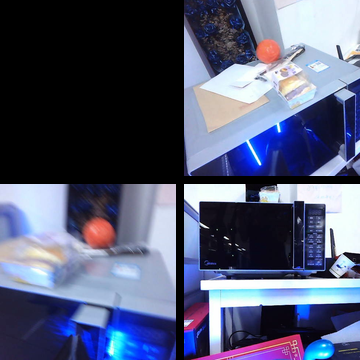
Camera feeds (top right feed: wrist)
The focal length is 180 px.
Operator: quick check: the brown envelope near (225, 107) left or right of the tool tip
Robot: left
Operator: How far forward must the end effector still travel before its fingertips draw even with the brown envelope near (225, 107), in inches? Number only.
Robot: 11
